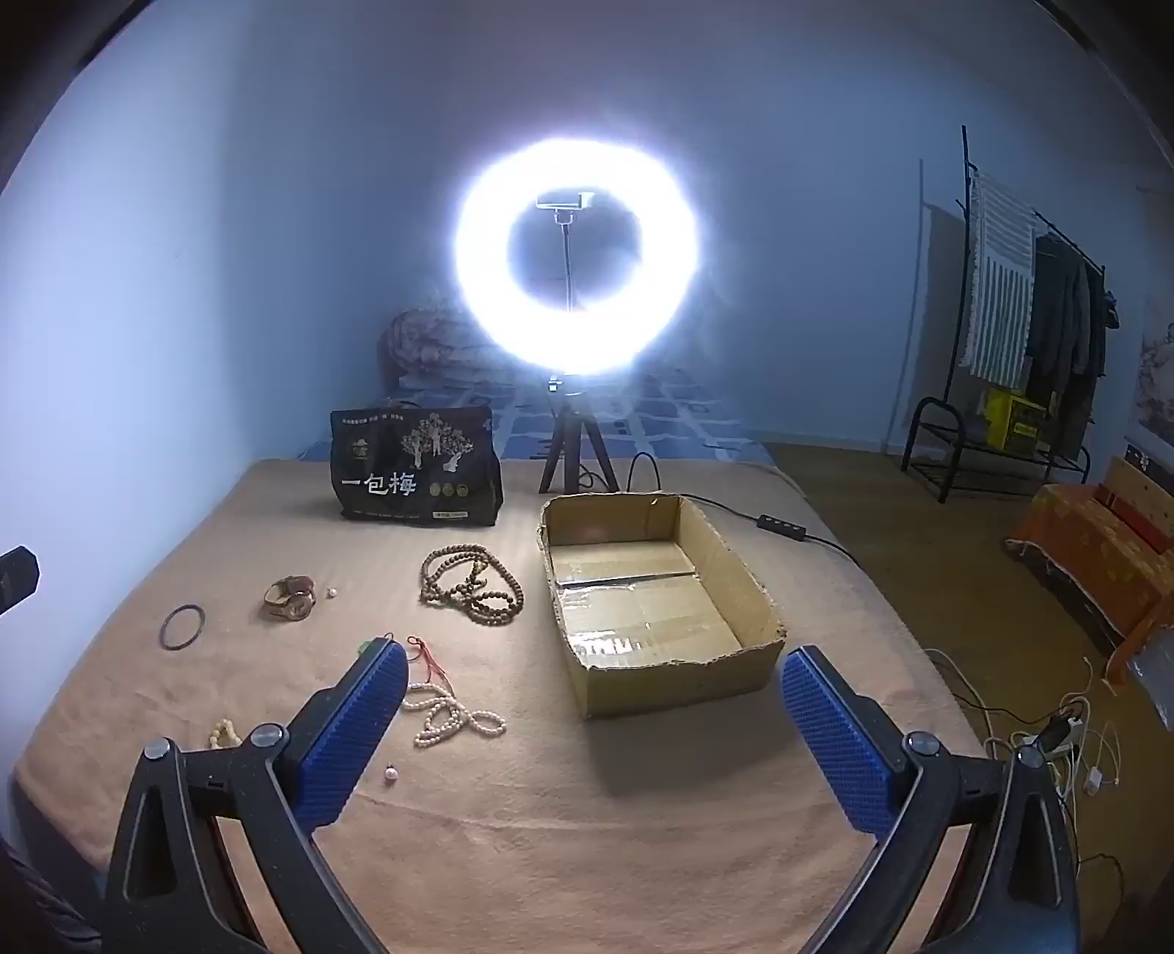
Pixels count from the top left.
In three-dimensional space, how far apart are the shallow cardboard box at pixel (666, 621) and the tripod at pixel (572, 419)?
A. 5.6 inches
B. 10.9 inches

B

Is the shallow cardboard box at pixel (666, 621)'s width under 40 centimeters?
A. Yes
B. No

A

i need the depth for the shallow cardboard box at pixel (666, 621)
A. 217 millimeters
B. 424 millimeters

B

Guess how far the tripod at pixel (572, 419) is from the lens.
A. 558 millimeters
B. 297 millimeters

A

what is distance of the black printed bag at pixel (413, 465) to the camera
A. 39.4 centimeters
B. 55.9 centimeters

B

